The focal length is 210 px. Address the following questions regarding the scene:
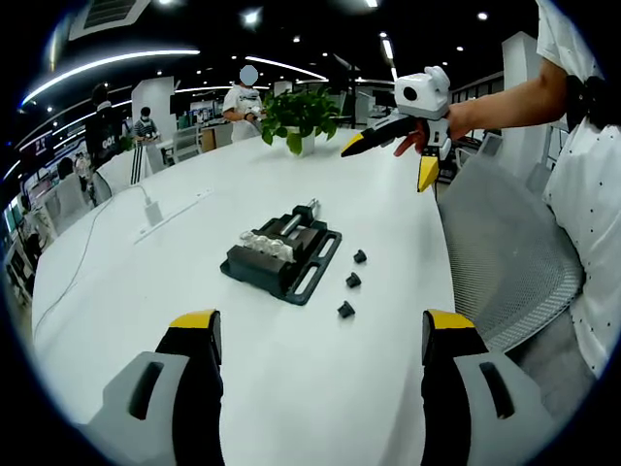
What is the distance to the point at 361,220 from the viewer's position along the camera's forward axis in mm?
390

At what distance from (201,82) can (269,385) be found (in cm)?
683.3

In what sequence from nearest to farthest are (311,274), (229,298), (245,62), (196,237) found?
(229,298) → (311,274) → (196,237) → (245,62)

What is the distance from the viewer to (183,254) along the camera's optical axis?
29.5cm

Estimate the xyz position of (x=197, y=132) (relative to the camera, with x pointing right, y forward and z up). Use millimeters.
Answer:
(-1903, 2575, 1479)

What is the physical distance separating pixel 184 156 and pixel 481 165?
3372 mm

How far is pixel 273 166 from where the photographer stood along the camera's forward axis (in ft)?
2.349

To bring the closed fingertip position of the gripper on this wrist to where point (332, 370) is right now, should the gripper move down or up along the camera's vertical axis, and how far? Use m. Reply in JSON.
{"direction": "down", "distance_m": 0.077}

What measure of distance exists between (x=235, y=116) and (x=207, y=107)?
518.3cm

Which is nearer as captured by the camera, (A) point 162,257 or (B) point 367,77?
(A) point 162,257

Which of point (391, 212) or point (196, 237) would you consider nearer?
point (196, 237)

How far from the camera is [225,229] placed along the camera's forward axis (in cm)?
36.3

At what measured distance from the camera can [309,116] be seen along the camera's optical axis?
2.332 ft

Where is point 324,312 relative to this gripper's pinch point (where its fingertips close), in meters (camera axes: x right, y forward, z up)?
(0.004, 0.104, -0.039)

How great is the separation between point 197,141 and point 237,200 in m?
3.041

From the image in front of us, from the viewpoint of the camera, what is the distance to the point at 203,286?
241 mm

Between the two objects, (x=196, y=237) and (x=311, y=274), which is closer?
(x=311, y=274)

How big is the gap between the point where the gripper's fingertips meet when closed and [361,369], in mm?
96

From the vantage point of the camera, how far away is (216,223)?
38.0cm

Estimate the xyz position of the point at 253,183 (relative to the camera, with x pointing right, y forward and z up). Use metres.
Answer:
(-0.187, 0.565, 0.123)

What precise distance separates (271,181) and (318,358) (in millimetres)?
503

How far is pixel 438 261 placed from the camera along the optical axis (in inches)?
11.20

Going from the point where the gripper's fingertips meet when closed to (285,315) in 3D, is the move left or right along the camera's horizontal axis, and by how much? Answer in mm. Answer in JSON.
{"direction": "left", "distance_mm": 40}

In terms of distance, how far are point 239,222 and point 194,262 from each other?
0.421 ft

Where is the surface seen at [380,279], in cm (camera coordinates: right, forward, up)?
(8.4, 26.1, -7.1)

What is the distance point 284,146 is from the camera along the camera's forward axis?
1.056 meters

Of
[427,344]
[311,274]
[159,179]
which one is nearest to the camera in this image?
[427,344]
